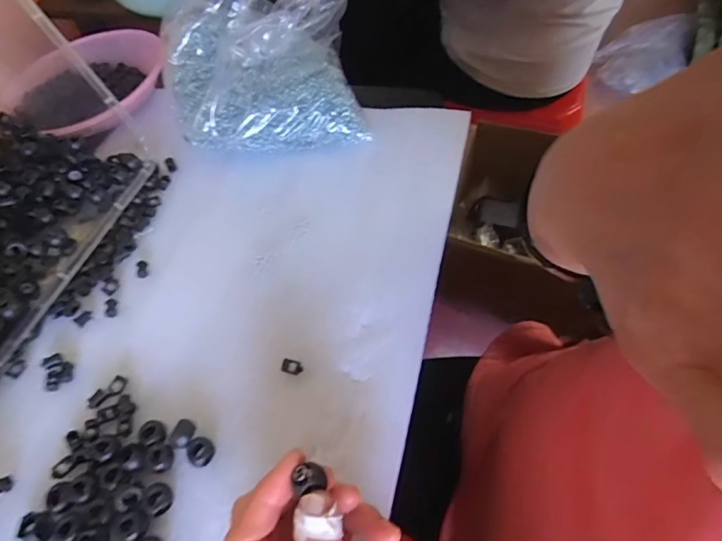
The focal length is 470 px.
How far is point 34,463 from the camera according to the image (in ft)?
0.993

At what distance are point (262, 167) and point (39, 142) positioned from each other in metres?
0.217

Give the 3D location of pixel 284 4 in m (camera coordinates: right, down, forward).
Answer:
(-0.066, -0.230, 0.393)

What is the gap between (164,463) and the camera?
0.296 m

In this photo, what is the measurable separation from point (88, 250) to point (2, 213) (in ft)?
0.329

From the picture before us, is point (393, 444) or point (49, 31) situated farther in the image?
point (49, 31)

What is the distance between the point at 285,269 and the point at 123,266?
0.142 metres

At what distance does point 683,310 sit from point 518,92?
2.740ft

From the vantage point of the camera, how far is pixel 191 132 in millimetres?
428

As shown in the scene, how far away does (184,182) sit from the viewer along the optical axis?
438 mm

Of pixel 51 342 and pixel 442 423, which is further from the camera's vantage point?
pixel 442 423

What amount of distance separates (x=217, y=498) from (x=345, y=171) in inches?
10.90

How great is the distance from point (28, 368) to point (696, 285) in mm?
404

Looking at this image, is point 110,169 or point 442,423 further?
point 442,423

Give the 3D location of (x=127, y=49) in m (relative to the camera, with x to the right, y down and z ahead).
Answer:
(-0.285, -0.270, 0.549)

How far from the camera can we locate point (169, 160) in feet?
1.473

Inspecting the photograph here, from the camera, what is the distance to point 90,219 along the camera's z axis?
0.409 metres

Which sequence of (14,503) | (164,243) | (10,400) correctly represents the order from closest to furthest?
(14,503) < (10,400) < (164,243)

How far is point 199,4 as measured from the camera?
423 mm

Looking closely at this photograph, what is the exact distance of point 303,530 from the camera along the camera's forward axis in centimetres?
22.4

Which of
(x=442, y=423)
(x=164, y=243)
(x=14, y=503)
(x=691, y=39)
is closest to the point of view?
(x=14, y=503)

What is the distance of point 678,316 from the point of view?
4.43 inches

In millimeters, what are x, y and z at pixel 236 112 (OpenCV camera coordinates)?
(-116, -147, 427)
